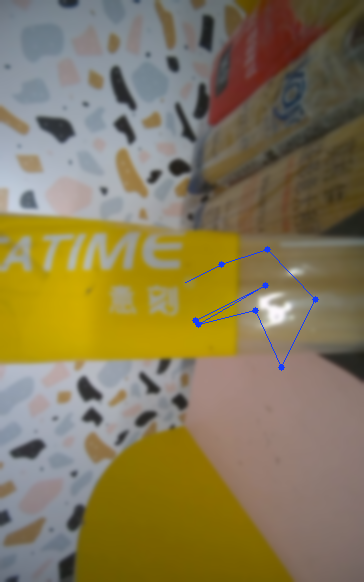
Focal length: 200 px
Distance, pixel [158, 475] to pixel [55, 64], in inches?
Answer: 21.0
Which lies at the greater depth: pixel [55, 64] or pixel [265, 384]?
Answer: pixel [55, 64]
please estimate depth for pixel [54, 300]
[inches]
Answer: 2.7
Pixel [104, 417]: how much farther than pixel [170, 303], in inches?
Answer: 12.6
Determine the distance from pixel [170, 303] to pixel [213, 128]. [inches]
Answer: 9.6
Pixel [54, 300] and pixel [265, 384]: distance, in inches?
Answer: 7.0
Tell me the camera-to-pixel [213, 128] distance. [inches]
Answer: 8.7
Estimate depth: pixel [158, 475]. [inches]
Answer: 8.4
